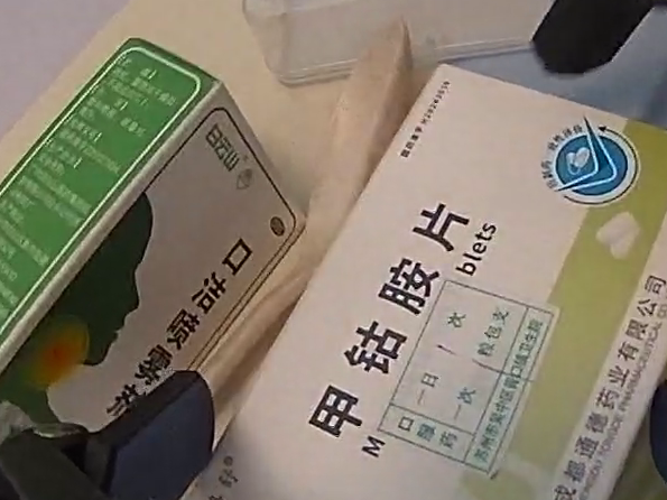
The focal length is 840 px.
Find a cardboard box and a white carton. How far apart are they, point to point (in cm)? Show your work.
Cardboard box: pixel (142, 220), depth ~ 15.4 cm
White carton: pixel (423, 453), depth ~ 14.4 cm
Gap across the image ~ 6.8 cm
Depth gap = 15.4 - 14.4 = 1.0 cm
Distance = sqrt(gap across the image**2 + depth gap**2) = sqrt(6.8**2 + 1.0**2) = 6.9 cm
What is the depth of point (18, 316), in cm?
13.7
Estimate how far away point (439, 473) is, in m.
0.142
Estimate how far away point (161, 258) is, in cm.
16.1
